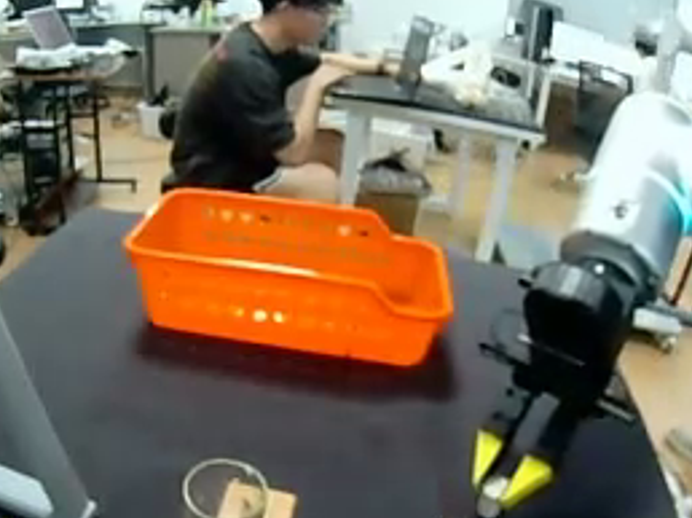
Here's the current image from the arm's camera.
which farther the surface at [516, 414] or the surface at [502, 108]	the surface at [502, 108]
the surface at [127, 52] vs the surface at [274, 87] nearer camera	the surface at [274, 87]
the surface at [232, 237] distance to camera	0.61 m
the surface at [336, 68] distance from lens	1.78 m
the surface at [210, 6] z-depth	3.91 m
